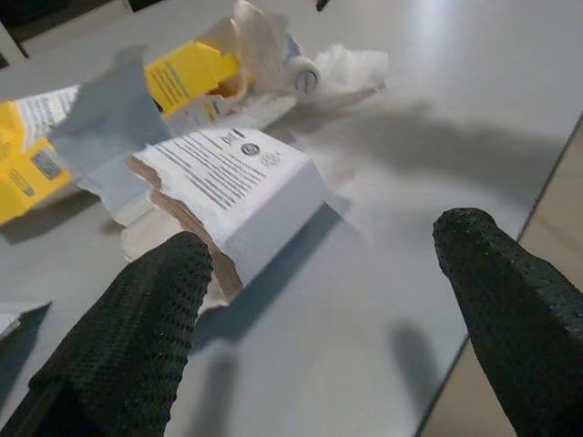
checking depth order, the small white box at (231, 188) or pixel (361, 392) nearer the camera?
pixel (361, 392)
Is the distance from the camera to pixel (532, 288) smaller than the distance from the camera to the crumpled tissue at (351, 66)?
yes
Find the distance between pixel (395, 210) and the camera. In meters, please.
around 0.219 meters
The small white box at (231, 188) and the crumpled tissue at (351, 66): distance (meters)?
around 0.189 meters
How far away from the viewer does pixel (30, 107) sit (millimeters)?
around 298 millimeters
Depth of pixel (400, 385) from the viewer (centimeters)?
around 15.1 centimeters
